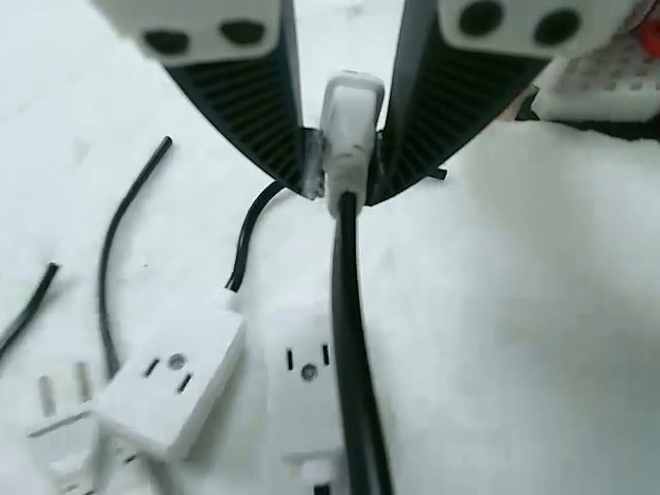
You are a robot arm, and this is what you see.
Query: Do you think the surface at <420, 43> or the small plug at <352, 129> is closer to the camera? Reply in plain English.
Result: The surface at <420, 43> is closest.
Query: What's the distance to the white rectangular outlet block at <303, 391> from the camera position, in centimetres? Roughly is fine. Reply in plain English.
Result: Approximately 15 cm.
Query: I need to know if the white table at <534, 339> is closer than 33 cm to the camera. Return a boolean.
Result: true
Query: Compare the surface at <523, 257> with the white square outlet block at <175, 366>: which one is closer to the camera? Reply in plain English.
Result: The nearer one is the white square outlet block at <175, 366>.
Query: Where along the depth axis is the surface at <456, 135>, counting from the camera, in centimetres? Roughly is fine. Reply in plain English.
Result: Somewhere near 10 cm.
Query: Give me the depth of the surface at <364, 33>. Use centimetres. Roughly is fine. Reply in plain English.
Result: 24 cm from the camera.
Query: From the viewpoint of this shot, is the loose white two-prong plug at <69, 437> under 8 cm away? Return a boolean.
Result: false
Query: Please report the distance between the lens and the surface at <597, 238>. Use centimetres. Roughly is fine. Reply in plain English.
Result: Depth: 19 cm.
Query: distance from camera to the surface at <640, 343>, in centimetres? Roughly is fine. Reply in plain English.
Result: 17 cm, roughly.
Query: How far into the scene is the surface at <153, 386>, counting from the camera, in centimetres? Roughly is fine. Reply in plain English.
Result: Roughly 15 cm.
